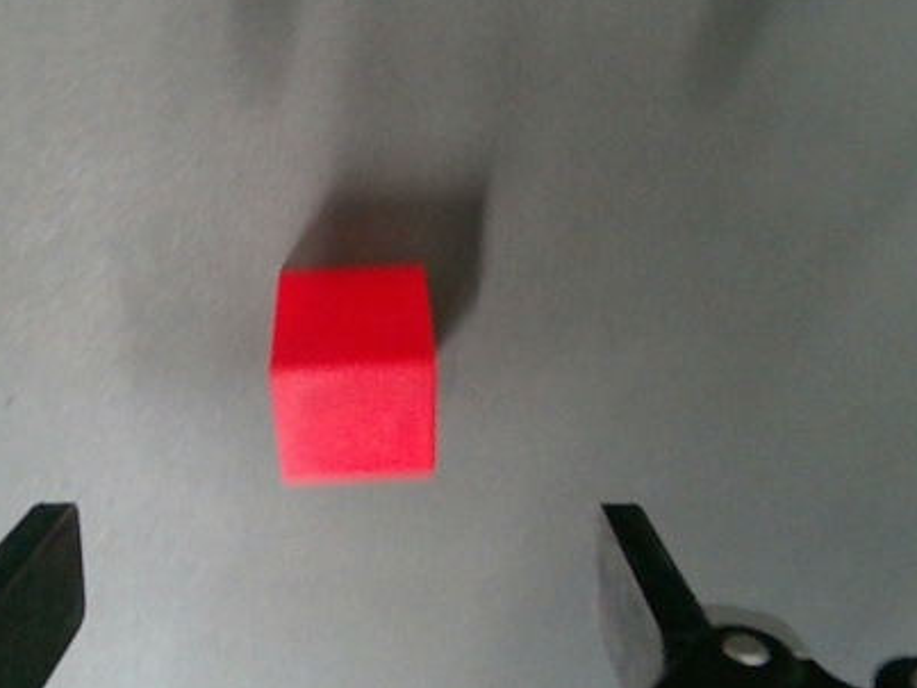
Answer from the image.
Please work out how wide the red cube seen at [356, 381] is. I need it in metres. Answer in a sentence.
A grasp on the red cube seen at [356, 381] requires a jaw opening of about 0.034 metres.
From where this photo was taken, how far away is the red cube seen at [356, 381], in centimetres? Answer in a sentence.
In this image, the depth of the red cube seen at [356, 381] is roughly 18.2 centimetres.
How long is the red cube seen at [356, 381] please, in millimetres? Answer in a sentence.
Along its longest axis, the red cube seen at [356, 381] measures 47 millimetres.
